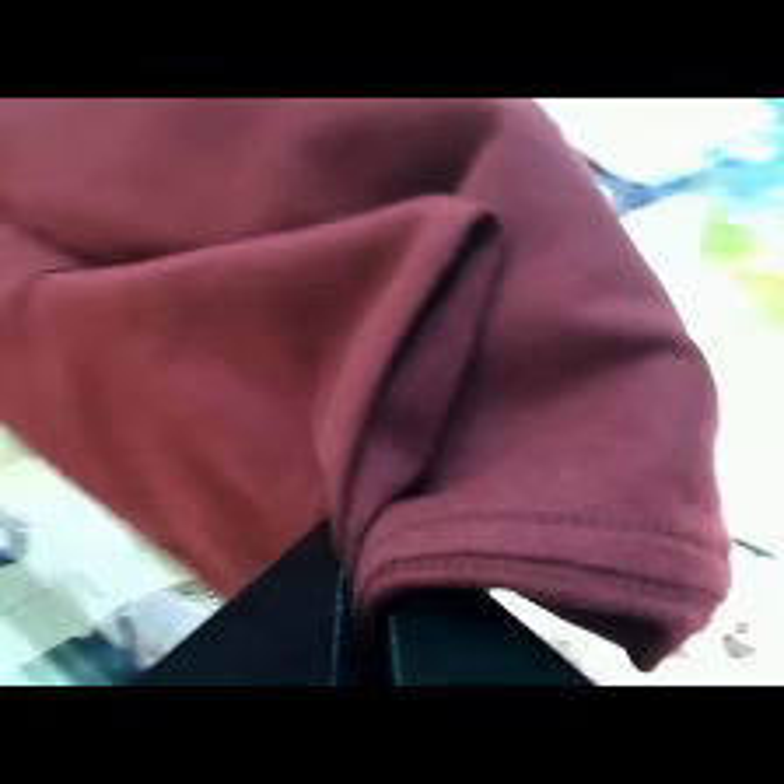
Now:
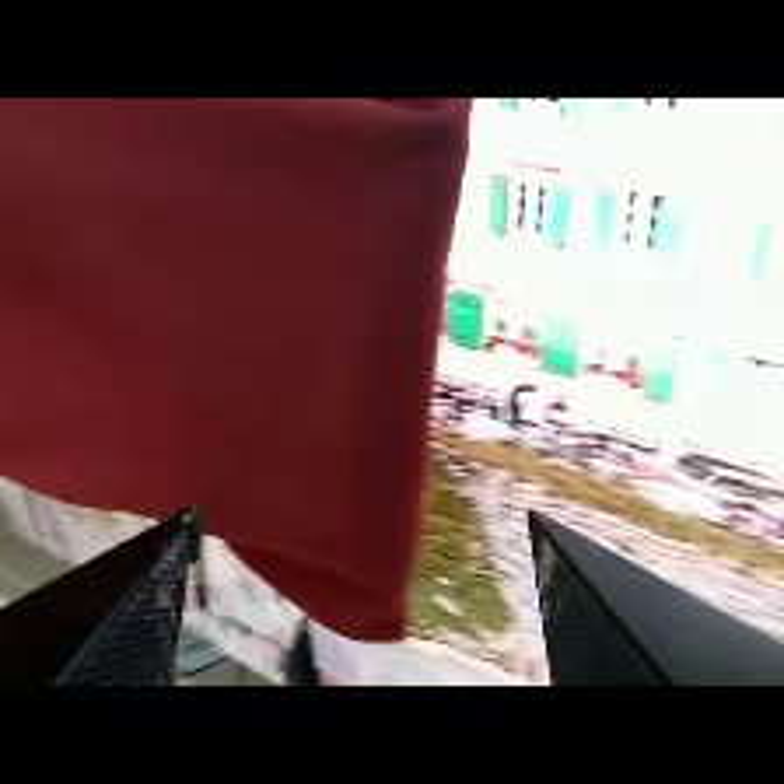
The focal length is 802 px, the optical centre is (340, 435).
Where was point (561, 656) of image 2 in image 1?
on the gripper
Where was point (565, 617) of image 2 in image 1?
on the gripper
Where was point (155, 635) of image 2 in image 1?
on the gripper
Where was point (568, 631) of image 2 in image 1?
on the gripper
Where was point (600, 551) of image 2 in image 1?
on the gripper
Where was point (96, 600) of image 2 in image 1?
on the gripper
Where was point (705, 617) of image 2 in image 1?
on the gripper
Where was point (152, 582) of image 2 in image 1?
on the gripper
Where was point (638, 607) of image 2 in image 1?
on the gripper
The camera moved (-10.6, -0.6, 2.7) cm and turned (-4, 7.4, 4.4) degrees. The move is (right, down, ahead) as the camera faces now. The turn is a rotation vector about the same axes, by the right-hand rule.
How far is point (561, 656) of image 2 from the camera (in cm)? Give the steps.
In image 1: it moves with the camera, so can't triangulate
Depth by eye ≈ 14.8 cm
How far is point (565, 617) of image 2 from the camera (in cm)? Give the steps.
In image 1: it moves with the camera, so can't triangulate
Depth by eye ≈ 14.5 cm
